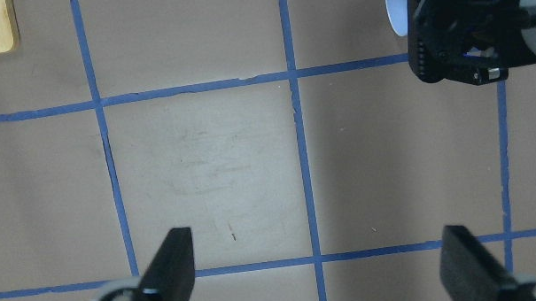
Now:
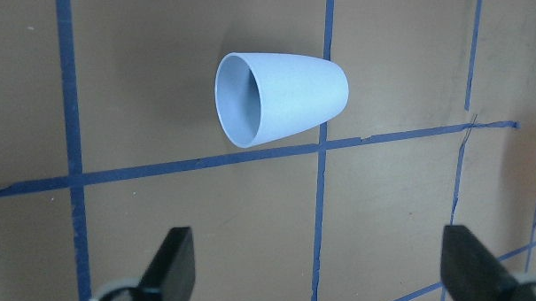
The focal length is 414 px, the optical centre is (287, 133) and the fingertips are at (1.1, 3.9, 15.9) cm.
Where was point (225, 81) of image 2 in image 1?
out of view
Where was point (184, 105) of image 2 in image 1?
[363, 15]
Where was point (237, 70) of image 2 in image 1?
out of view
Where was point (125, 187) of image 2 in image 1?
[324, 79]
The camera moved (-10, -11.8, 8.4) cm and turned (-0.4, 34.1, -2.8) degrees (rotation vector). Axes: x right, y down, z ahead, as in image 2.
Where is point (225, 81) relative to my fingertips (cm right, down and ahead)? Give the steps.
In image 1: out of view, so can't triangulate
Depth: about 36.7 cm
Right of the camera = (x - centre x) * depth / focal length = (225 - 287) * 36.7 / 414 = -5.5 cm
Down from the camera = (y - centre y) * depth / focal length = (81 - 133) * 36.7 / 414 = -4.6 cm
From the fingertips = (right, down, depth) - fingertips = (-5.5, -4.6, 36.7) - (1.1, 3.9, 15.9) = (-6.6, -8.5, 20.8) cm
Would the fingertips close on that exact spot? no
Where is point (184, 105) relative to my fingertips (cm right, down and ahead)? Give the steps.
In image 1: (363, 15)
Lens distortion: small
Corrected for the turn = (363, 15) rotated by (0.4, -34.1, 2.8) degrees = (112, 1)
Parallax in y = 1 - 105 = -104 px
Pixels from centre = 1 - 133 = -132 px
Depth = (focal length * move down - pixels from centre * move ahead) / parallax = (414 * (-11.8) - (-132) * 8.4) / (-104) = (-4885.2 - (-1108.8)) / (-104) = -3776.4 / (-104) = 36.3 cm
Right of the camera = (x - centre x) * depth / focal length = (184 - 287) * 36.3 / 414 = -9.0 cm
Down from the camera = (y - centre y) * depth / focal length = (105 - 133) * 36.3 / 414 = -2.5 cm
From the fingertips = (right, down, depth) - fingertips = (-9.0, -2.5, 36.3) - (1.1, 3.9, 15.9) = (-10.1, -6.4, 20.4) cm
Would the fingertips close on that exact spot? no
